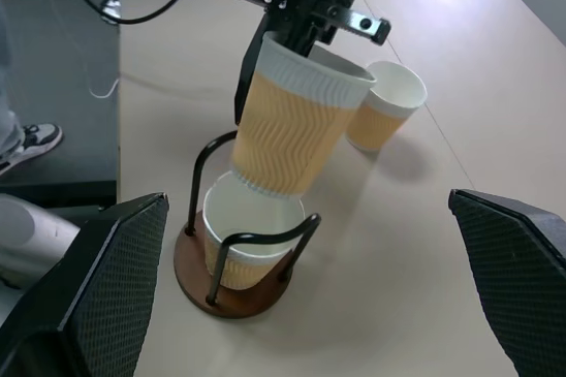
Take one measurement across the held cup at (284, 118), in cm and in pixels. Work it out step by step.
Actual span ~ 6.1 cm
Endpoints: (243, 106), (342, 135)
Apparent span = sqrt((342 - 243)**2 + (135 - 106)**2) = 103 px
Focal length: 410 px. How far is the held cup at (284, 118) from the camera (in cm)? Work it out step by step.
Depth = focal length * actual span / apparent span = 410 * 6.1 / 103 = 24.3 cm
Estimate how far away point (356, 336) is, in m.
0.347
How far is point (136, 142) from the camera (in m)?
0.421
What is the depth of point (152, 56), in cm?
50.2
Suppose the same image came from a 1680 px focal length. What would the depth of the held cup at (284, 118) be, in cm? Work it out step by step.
Depth = focal length * actual span / apparent span = 1680 * 6.1 / 103 = 99.5 cm
